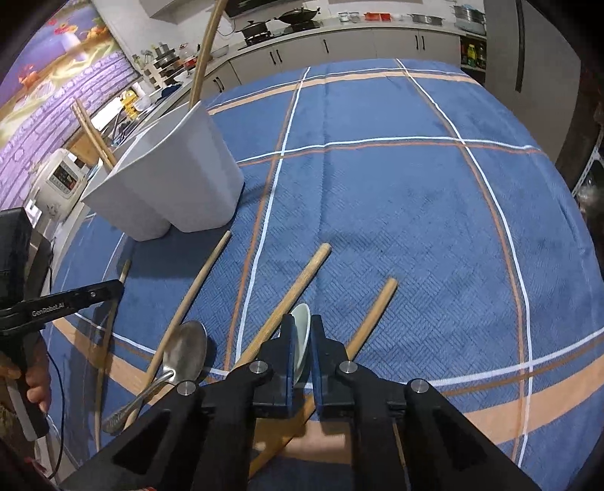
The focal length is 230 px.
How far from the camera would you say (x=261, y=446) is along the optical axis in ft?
0.329

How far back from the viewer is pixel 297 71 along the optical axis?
35.7cm

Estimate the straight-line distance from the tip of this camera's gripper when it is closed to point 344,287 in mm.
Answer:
34

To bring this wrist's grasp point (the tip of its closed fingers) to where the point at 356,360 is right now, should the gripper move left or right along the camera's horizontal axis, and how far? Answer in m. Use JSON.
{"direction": "right", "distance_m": 0.030}

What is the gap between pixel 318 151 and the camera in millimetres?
200

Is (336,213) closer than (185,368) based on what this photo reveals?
No

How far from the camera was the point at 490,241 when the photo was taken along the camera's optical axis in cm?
11.5

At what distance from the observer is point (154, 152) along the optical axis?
10.6cm

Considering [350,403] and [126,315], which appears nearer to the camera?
[350,403]

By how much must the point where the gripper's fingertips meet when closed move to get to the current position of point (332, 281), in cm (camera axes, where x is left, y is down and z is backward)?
(-2.0, -2.5, -0.8)

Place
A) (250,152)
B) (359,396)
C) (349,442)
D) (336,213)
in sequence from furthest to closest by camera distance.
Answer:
(250,152) > (336,213) > (349,442) > (359,396)

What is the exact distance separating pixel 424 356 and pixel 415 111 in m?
0.249

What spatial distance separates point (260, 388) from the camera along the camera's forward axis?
7.2 cm

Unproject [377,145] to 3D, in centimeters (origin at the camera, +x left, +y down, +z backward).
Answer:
(-7.2, -10.6, -18.3)

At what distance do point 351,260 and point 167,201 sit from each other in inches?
5.50

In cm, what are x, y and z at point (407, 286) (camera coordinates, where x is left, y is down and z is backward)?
(-6.3, 1.5, -12.2)

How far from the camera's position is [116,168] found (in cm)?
13.1

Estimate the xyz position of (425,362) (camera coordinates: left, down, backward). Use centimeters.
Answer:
(-6.7, 5.3, -10.0)

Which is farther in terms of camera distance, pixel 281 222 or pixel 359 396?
pixel 281 222

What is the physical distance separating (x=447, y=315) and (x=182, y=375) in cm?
16.8

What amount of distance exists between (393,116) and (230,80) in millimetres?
1902

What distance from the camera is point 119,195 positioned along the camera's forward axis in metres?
0.139

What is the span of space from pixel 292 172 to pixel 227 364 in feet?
0.527

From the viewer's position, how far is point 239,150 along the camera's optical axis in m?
0.242

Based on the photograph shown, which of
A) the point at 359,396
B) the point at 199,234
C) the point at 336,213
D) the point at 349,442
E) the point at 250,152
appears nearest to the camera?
the point at 359,396

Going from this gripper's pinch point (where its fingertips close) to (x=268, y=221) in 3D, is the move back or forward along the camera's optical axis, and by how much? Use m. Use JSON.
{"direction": "forward", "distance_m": 0.045}

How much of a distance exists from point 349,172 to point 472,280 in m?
0.124
